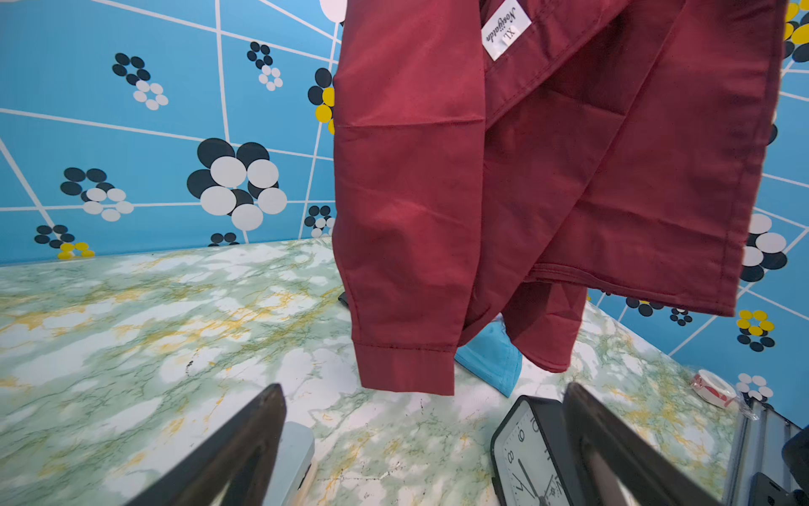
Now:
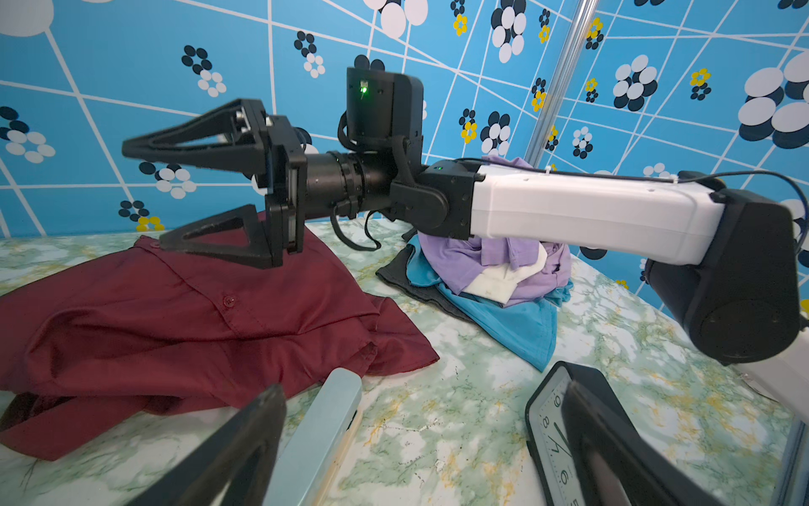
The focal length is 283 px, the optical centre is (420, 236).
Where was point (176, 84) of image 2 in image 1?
[106, 95]
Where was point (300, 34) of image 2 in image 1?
[253, 45]
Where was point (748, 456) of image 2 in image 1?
[698, 468]
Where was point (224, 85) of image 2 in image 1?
[166, 97]
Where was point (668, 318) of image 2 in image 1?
[626, 329]
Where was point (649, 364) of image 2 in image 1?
[609, 380]
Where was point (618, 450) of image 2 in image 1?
on the gripper
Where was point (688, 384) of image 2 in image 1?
[645, 397]
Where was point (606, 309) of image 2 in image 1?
hidden
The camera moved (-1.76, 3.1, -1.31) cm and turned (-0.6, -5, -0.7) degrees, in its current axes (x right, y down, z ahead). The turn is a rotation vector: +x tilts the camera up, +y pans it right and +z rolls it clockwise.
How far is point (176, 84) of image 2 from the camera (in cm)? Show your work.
Same point in image 1: (106, 95)
Lens distortion: small, but non-square pixels can throw off triangulation
Depth by eye ≈ 45.5 cm
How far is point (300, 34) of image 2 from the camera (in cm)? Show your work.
Same point in image 1: (253, 45)
Lens distortion: small, but non-square pixels can throw off triangulation
Depth by eye ≈ 50.7 cm
